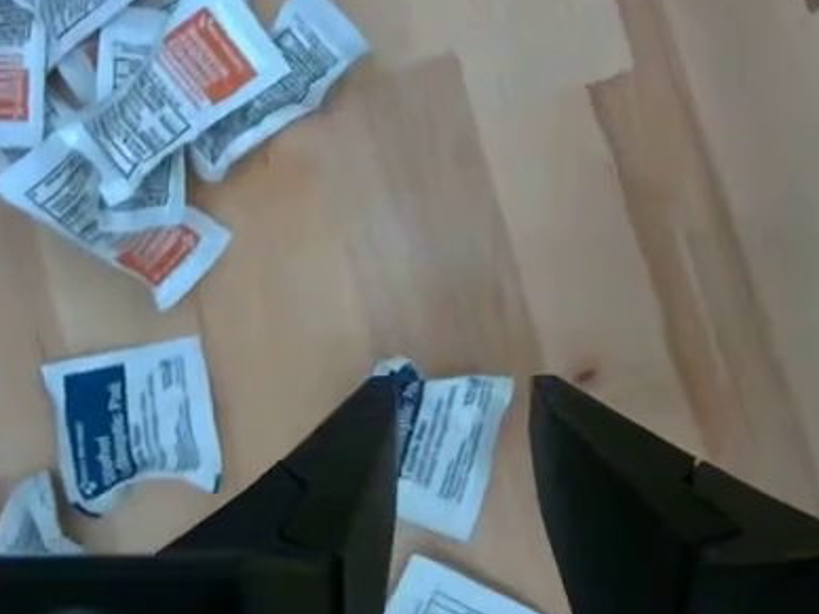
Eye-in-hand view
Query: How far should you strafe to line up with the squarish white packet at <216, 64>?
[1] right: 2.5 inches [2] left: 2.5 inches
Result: 2
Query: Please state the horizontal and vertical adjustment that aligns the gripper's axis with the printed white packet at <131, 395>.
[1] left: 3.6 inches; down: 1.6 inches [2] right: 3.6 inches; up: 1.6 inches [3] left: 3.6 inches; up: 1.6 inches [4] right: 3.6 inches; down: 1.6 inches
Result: 1
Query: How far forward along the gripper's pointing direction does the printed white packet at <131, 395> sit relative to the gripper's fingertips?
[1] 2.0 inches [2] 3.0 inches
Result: 2
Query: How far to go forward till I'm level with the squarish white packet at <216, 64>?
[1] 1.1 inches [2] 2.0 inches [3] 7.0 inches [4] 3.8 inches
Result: 4
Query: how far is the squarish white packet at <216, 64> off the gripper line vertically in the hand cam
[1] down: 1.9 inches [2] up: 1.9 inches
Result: 2
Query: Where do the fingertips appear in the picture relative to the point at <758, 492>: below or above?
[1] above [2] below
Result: 1
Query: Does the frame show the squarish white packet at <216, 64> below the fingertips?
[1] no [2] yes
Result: 1
